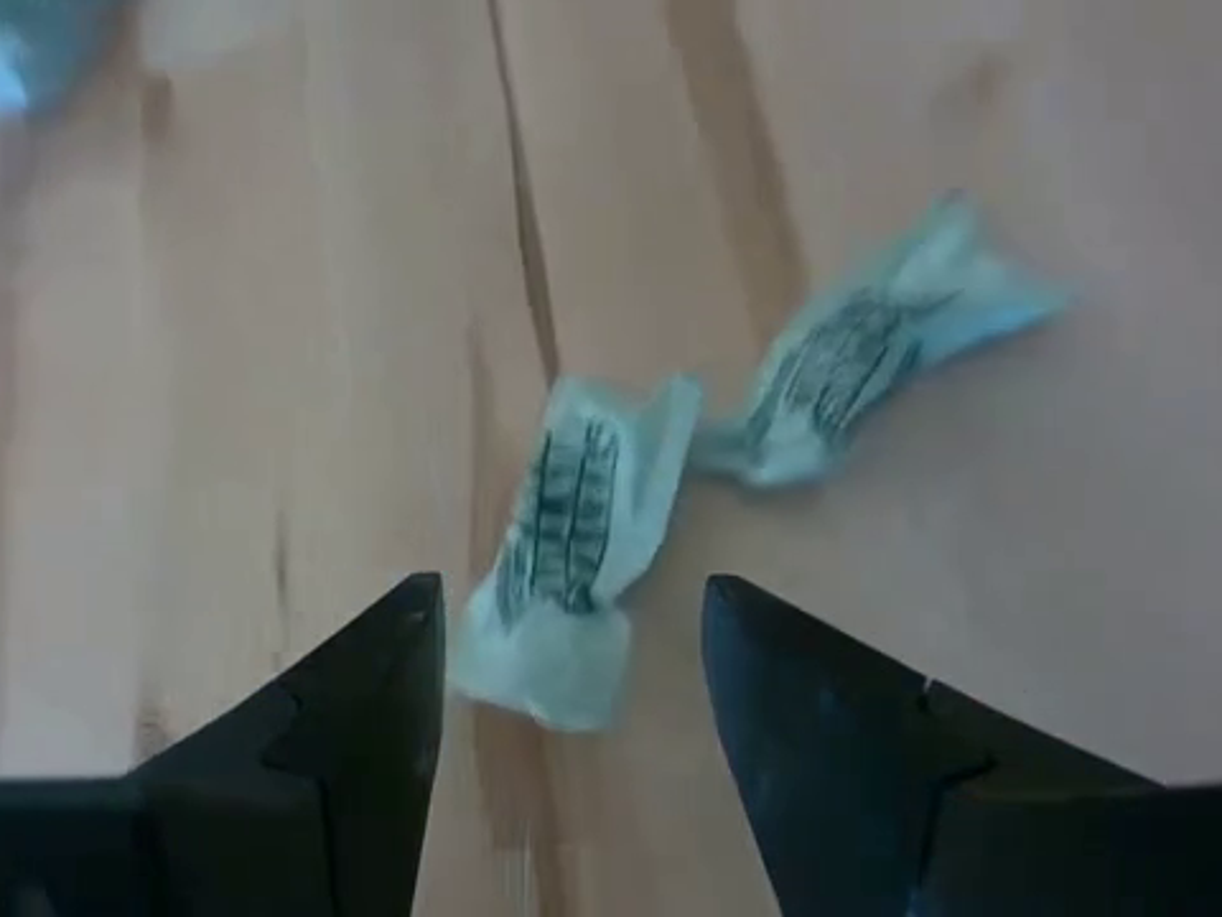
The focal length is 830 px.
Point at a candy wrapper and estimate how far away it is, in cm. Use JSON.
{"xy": [540, 640], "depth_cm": 12.2}
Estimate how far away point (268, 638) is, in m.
0.146
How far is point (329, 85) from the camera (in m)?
0.177
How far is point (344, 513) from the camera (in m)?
0.148
